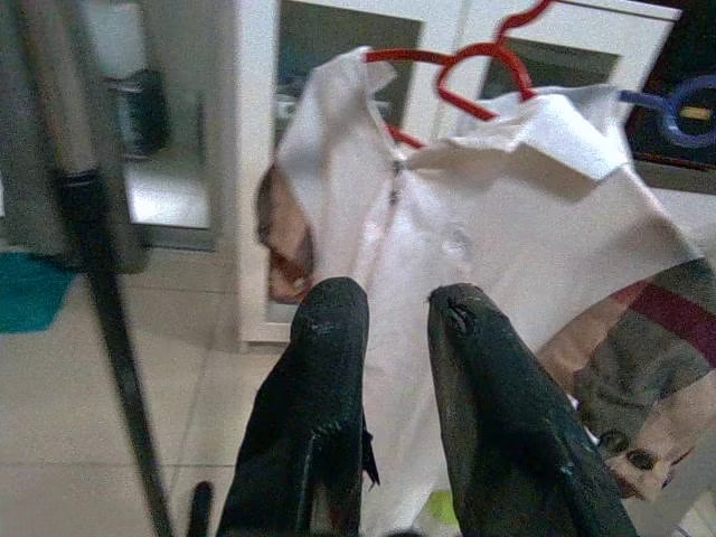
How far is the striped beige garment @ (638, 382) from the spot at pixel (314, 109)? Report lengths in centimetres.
Approximately 31.8 cm.

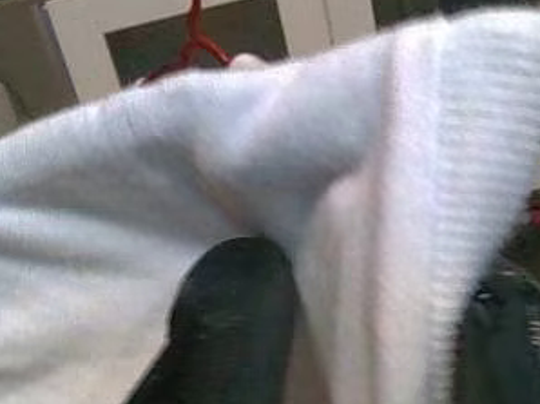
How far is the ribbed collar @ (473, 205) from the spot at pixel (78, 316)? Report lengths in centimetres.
Approximately 6.9 cm.

